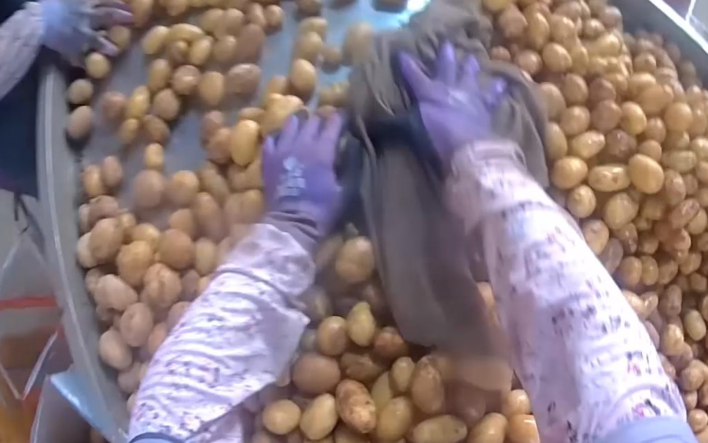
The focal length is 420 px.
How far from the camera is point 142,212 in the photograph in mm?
511

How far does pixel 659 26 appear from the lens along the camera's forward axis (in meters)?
0.55

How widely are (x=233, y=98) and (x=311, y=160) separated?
214mm

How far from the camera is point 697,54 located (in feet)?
1.67

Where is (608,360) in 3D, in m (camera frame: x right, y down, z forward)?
(0.148, 0.084, 0.208)

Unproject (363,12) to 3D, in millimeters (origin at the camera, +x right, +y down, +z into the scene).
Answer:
(-2, -308, 576)

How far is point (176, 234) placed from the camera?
449mm

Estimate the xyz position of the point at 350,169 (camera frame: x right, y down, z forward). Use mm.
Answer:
(-4, -53, 438)

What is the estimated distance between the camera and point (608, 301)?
0.23 meters

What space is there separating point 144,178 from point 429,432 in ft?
1.43

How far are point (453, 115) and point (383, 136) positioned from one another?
7.6cm

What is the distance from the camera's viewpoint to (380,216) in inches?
16.57

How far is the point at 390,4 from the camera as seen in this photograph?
56.6 centimetres

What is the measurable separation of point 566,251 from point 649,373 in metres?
0.10

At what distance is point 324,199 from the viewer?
39.7cm

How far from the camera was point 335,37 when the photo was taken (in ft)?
1.88

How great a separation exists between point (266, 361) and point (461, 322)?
189mm
